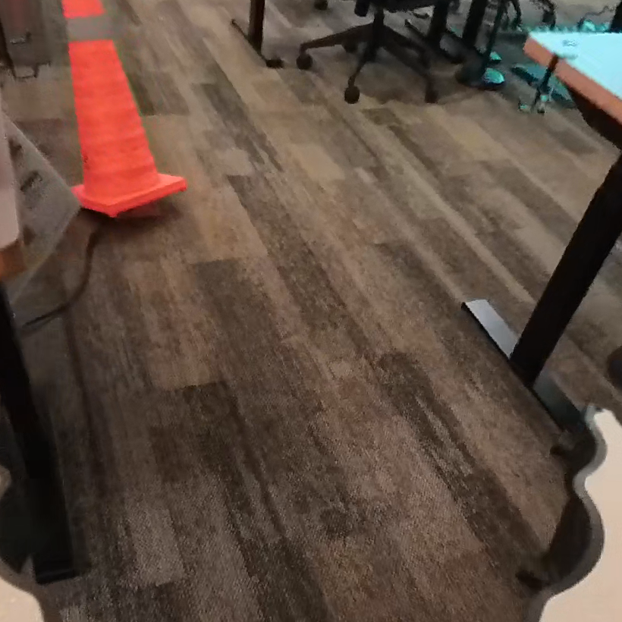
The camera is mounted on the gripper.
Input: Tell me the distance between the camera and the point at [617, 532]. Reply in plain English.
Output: 0.09 m.
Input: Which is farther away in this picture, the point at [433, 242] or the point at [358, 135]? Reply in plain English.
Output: The point at [358, 135] is more distant.
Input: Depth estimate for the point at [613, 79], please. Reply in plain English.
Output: I'd estimate 1.37 m.
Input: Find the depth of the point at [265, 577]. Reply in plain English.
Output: It's roughly 1.11 m from the lens.
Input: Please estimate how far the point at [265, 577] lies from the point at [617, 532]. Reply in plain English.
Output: ~1.14 m
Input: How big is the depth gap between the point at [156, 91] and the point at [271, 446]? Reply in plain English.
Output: 1.44 m farther.
